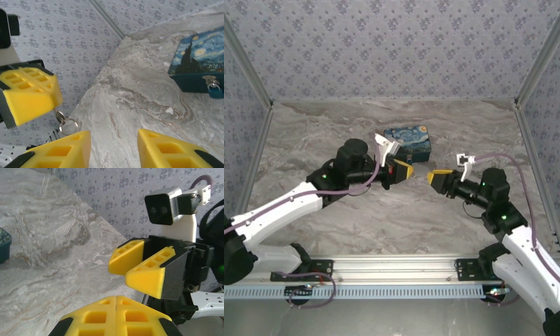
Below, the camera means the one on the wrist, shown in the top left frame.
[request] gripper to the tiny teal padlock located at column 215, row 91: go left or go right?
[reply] Right, as far as I can tell.
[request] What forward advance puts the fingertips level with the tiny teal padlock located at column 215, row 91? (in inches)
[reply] Approx. 6.8 in.
